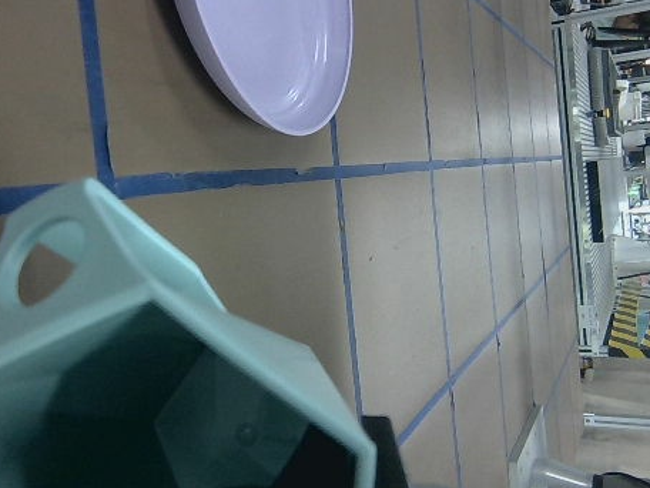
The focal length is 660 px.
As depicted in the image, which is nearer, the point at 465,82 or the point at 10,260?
the point at 10,260

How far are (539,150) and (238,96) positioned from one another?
48.00 inches

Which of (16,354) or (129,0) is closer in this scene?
(16,354)

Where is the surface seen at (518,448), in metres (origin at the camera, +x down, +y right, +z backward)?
(0.310, 0.292, -1.032)

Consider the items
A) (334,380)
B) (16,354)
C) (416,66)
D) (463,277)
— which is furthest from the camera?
(463,277)

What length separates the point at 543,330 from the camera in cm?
134.2

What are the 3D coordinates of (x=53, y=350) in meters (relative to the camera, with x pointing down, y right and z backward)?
(0.022, -0.055, -0.133)

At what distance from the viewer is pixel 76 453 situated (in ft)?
0.52

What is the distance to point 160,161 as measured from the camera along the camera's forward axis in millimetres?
319

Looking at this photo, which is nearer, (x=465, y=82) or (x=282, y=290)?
(x=282, y=290)

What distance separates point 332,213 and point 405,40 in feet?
0.85

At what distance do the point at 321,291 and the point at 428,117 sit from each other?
32.3cm

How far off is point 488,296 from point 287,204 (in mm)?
570

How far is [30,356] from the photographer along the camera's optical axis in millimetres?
125

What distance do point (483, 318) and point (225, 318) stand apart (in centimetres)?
79.7

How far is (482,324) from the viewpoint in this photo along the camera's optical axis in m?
0.89

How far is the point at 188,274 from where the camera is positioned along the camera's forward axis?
22.6cm

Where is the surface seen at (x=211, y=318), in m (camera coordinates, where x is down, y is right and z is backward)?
(0.015, -0.023, -0.134)

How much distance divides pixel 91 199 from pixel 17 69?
0.12m

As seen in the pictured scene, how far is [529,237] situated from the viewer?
1267 millimetres

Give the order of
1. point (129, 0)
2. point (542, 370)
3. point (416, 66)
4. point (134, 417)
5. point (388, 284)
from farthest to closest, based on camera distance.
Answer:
point (542, 370) > point (416, 66) > point (388, 284) > point (129, 0) > point (134, 417)

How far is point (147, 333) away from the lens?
0.15 m

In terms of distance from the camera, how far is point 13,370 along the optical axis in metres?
0.13
